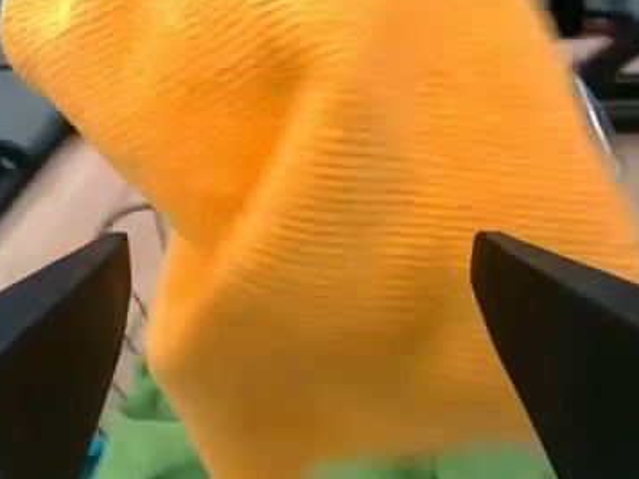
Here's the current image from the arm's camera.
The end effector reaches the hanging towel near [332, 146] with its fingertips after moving 0.7cm right, 1.9cm up and 1.6cm forward.
